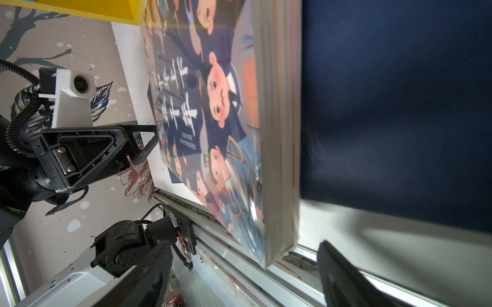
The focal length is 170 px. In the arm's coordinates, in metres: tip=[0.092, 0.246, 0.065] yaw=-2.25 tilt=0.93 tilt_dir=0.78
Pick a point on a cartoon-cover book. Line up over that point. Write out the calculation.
Cartoon-cover book: at (197, 34)
Where the gripper would land: (249, 245)
Error right in the image ~ -0.049 m
Error up in the image ~ 0.102 m
Image right, in the arm's axes = (cos(yaw), sin(yaw)) = (cos(-2.25), sin(-2.25)) = (-0.628, -0.778)
Image up, in the arm's axes = (-sin(yaw), cos(yaw)) = (0.778, -0.628)
Move = error right * image right + error up * image up = -0.049 * (-0.628, -0.778) + 0.102 * (0.778, -0.628) = (0.110, -0.026) m
Goal = tip + move = (0.092, 0.246) + (0.110, -0.026) = (0.202, 0.220) m
Length of the move = sqrt(0.110**2 + (-0.026)**2) = 0.113 m
Lined up before the move (within 0.02 m)? 0.113 >= 0.02, so no
